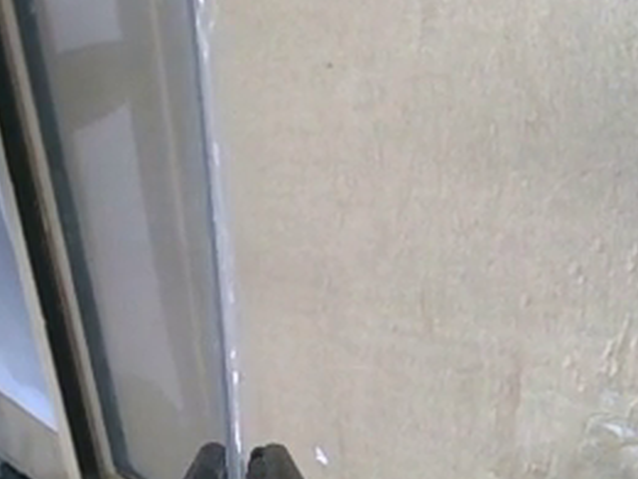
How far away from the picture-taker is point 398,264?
23.2 centimetres

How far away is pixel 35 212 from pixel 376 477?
0.196m

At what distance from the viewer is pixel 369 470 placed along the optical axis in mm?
266

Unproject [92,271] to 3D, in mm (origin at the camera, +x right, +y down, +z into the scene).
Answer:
(-83, 12, 385)

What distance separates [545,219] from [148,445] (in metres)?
0.238

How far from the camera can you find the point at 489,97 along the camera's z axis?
7.69 inches

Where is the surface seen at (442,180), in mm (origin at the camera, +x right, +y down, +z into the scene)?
(24, -11, 213)

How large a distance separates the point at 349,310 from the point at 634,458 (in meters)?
0.083

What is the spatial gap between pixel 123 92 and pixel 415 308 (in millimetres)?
133

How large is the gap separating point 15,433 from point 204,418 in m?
0.257

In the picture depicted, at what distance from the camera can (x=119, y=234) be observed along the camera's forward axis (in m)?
0.354

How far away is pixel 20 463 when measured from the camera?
577 mm

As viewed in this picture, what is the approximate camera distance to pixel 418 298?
0.753 ft

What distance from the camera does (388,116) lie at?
22.2 centimetres

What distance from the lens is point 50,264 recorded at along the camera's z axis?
40.7 cm

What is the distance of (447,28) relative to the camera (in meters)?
0.200

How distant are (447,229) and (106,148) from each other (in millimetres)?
160

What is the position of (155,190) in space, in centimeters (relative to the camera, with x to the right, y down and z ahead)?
(-4.9, -1.4, 32.1)
